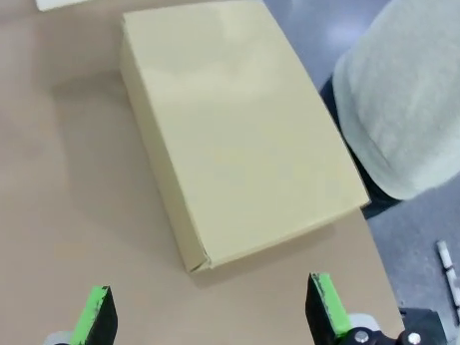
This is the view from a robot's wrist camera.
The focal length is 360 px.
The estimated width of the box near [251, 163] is 235mm.
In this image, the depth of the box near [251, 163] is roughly 388mm.
